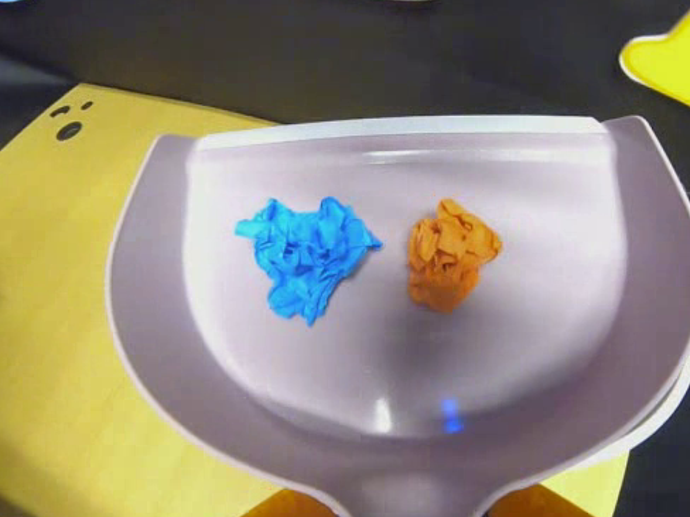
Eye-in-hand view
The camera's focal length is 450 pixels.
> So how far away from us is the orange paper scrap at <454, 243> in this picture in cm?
~14.9 cm
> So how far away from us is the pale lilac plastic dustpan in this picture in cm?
~13.3 cm
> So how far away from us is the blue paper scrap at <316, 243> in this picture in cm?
~15.3 cm
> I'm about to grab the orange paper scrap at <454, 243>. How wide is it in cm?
~2.8 cm
